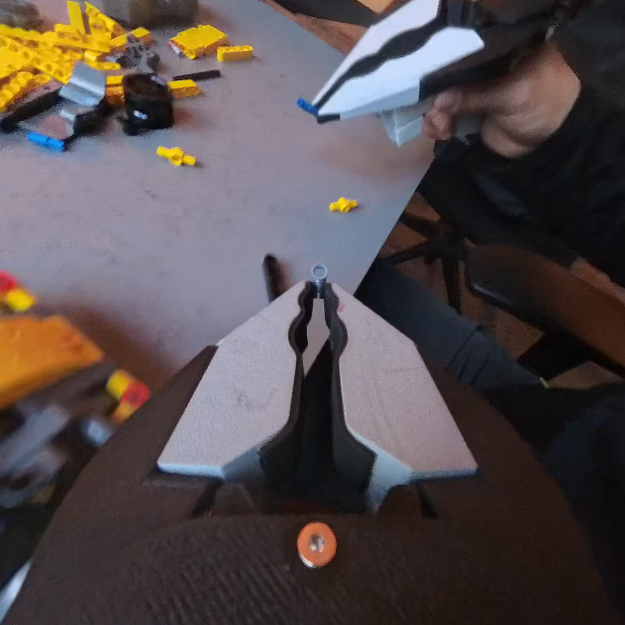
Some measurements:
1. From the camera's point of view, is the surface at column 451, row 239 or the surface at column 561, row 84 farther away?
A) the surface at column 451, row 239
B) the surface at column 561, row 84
A
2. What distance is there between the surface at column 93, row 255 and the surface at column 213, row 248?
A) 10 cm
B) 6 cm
B
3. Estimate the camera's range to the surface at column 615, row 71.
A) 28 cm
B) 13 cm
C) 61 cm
C
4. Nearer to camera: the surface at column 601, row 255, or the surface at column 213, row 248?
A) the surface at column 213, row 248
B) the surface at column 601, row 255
A
